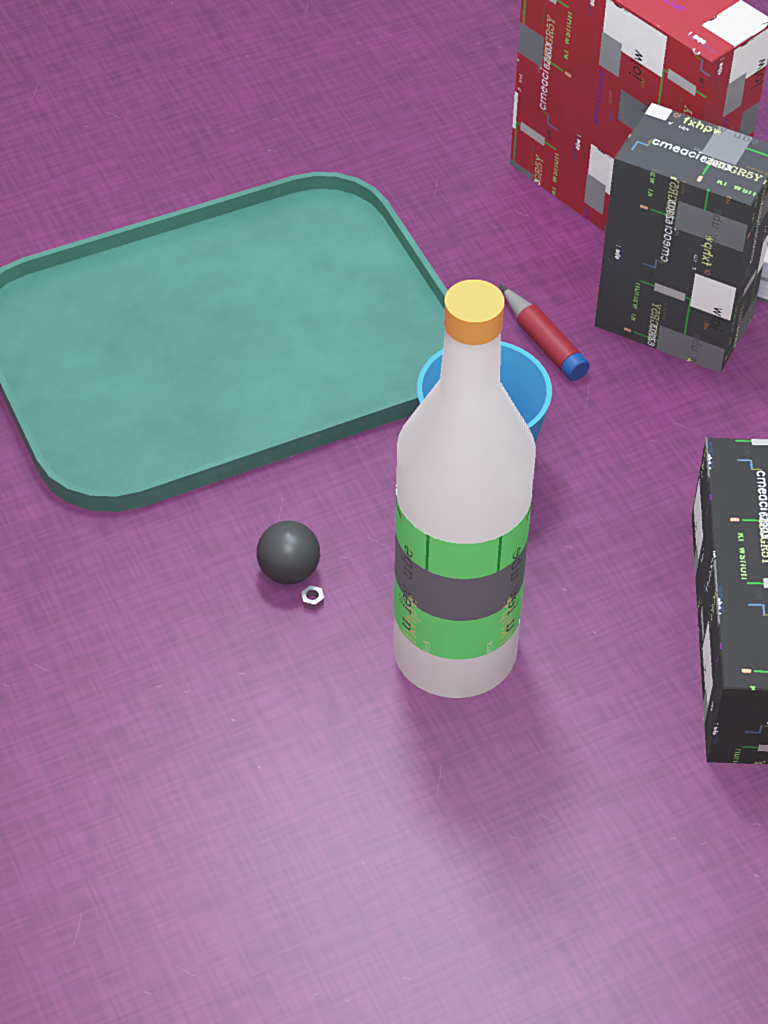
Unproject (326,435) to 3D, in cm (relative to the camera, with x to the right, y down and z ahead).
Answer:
(-3.8, -5.0, 146.2)

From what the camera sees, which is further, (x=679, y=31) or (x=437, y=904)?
(x=679, y=31)

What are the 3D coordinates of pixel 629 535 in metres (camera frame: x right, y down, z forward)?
(0.156, 0.015, 1.422)

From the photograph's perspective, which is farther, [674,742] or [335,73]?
[335,73]

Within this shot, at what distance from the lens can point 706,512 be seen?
1.356 metres

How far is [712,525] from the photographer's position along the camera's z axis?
1.329 meters

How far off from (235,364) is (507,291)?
0.196 metres

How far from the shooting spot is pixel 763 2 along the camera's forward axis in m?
1.762

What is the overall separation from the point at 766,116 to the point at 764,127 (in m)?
0.013

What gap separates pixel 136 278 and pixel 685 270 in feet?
1.259

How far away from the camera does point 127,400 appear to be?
148.7 centimetres

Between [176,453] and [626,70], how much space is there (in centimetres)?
39.1

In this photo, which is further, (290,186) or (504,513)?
(290,186)

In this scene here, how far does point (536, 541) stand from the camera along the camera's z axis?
1419mm

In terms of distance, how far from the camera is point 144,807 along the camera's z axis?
129.3 centimetres

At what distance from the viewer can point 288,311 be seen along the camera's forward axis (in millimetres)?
1541

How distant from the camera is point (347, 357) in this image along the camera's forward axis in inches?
59.59
